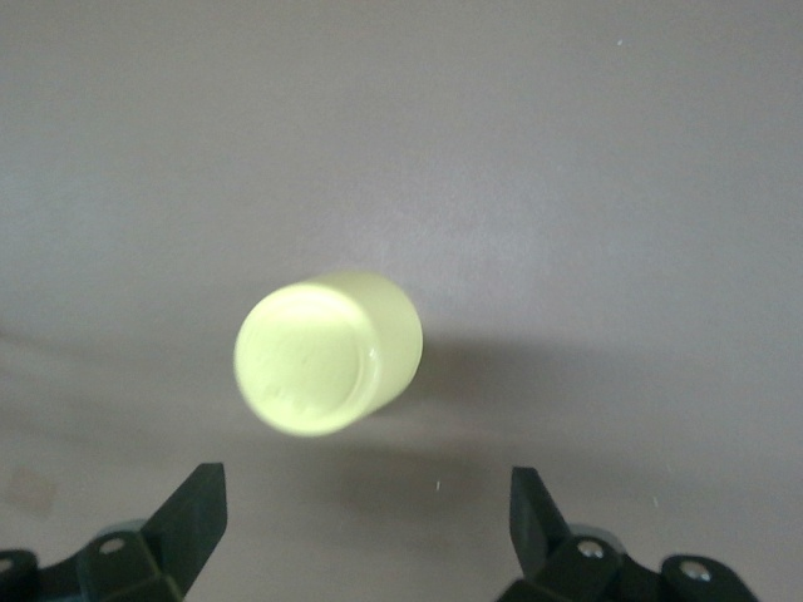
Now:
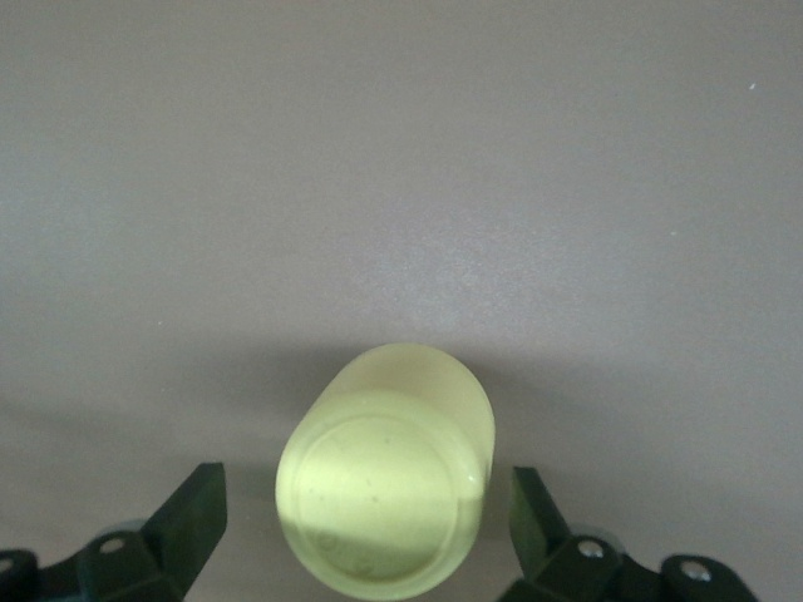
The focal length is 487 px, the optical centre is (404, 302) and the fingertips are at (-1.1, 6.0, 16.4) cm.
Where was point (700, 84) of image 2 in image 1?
[578, 43]
